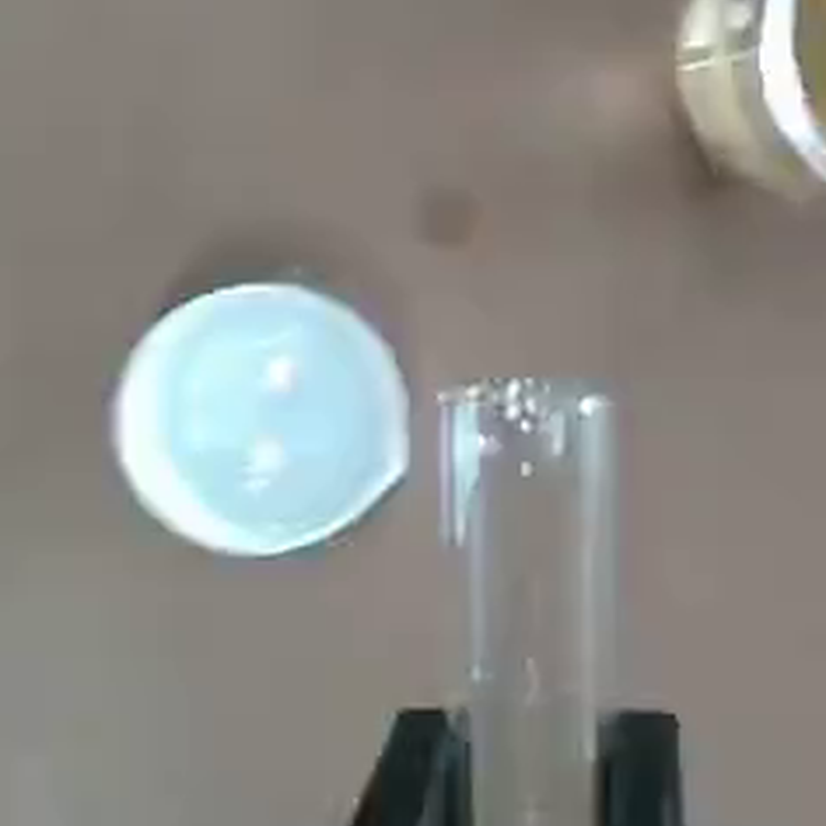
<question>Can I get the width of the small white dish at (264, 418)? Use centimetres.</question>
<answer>7.0 centimetres</answer>
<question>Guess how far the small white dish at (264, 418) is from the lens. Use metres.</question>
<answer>0.333 metres</answer>
